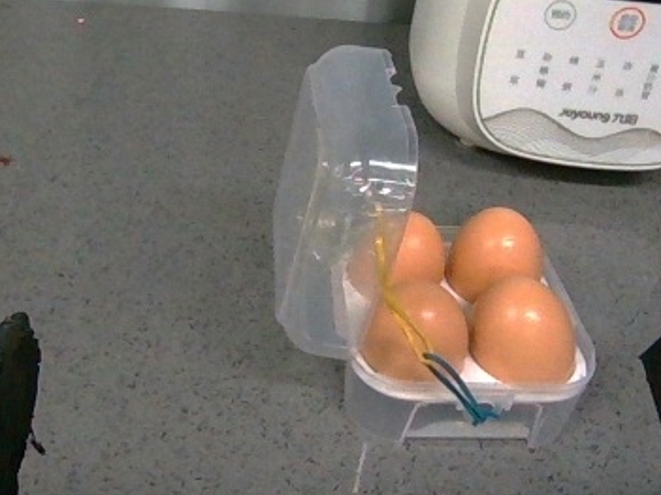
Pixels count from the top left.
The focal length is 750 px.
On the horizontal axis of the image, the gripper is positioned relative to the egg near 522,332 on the left.
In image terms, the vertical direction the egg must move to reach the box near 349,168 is up.
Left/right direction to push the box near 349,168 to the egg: right.
